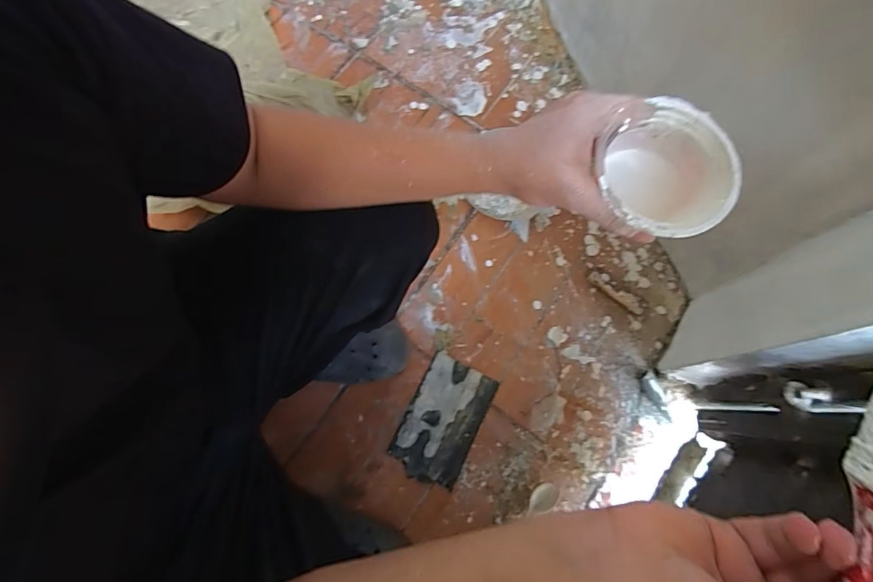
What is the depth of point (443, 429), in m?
0.730
